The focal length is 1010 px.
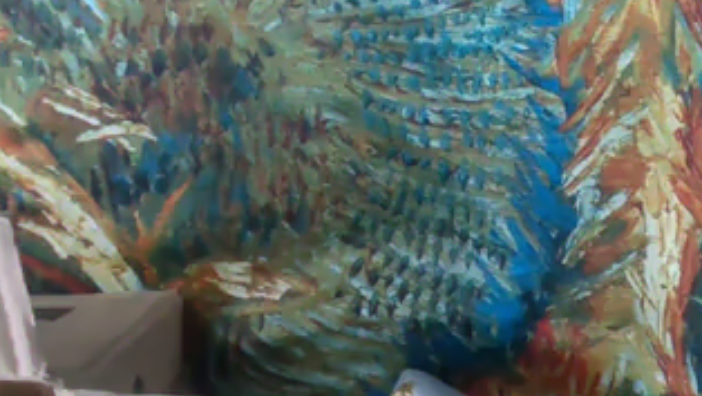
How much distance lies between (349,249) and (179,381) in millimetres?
85

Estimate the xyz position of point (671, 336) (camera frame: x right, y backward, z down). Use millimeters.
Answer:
(135, -419, 59)

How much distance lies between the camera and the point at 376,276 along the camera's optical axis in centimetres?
42.6

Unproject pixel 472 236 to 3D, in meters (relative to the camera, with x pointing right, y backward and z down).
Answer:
(0.051, -0.421, 0.016)

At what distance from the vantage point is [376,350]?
426 mm

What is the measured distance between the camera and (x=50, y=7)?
43.2 cm

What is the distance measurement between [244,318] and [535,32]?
17.1cm

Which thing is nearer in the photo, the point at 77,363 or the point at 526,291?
the point at 77,363

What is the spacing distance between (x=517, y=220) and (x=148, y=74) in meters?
0.166

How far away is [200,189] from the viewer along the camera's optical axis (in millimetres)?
431

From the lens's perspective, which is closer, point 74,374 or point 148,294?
point 74,374

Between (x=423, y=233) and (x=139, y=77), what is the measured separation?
5.33 inches

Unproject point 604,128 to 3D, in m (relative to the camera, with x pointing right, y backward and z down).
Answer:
(0.107, -0.416, -0.029)

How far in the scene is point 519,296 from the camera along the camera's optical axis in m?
0.420

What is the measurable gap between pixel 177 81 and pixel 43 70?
0.182 feet

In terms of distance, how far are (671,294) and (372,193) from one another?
0.437 ft

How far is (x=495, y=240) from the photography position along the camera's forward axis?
1.379 ft

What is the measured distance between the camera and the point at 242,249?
0.431m

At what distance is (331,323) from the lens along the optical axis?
424 millimetres

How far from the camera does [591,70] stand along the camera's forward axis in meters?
0.416

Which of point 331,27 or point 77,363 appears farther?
point 331,27
